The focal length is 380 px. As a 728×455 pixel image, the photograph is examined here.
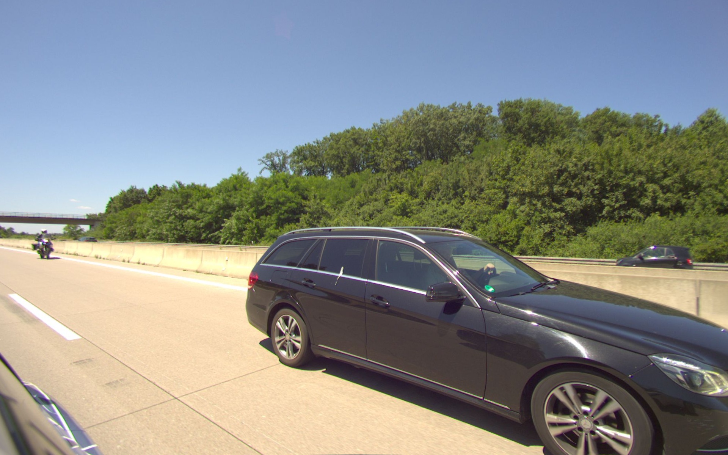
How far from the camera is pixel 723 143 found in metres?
30.6

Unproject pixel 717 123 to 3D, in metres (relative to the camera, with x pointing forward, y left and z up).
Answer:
(36.83, -34.99, 9.75)

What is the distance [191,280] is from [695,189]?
3296cm

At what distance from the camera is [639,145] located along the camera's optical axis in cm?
3607

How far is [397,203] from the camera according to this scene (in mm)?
38708

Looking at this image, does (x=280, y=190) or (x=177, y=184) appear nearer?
(x=280, y=190)

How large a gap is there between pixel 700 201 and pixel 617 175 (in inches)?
211

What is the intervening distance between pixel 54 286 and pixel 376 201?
34.9 meters

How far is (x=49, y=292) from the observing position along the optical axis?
9503mm

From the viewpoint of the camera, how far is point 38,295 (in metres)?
8.99

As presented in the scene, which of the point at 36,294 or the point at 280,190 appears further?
the point at 280,190

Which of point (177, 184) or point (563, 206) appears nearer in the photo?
point (563, 206)

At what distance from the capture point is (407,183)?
141 ft

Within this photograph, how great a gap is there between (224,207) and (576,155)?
48.9 metres

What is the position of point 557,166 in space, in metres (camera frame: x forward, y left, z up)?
(30.39, -16.02, 4.66)

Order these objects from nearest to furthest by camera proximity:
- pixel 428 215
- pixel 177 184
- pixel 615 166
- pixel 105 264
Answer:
1. pixel 105 264
2. pixel 615 166
3. pixel 428 215
4. pixel 177 184

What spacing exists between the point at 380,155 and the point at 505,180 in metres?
40.8

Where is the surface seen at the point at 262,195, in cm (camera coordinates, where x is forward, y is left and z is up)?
(5638, 1435, 445)

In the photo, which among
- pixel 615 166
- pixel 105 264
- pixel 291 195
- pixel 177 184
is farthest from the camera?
pixel 177 184

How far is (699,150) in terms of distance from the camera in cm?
2866

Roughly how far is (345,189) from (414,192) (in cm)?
1627

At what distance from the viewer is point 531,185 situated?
30484mm

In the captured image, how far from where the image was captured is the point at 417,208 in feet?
123
